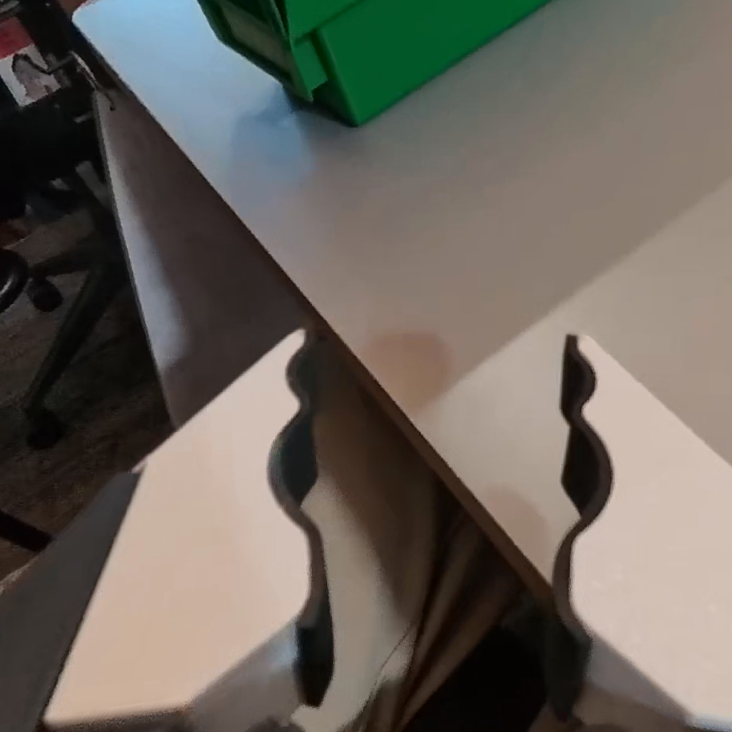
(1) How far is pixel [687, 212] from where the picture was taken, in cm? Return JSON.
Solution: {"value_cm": 21.5}
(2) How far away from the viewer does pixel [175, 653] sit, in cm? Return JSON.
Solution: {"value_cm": 6.9}
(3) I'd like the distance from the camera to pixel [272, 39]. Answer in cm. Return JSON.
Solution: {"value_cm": 27.7}
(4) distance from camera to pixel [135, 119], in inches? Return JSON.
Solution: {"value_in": 24.7}
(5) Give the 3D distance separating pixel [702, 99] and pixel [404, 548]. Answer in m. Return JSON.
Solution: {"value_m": 0.221}
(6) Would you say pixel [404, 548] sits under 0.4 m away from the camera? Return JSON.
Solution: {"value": true}
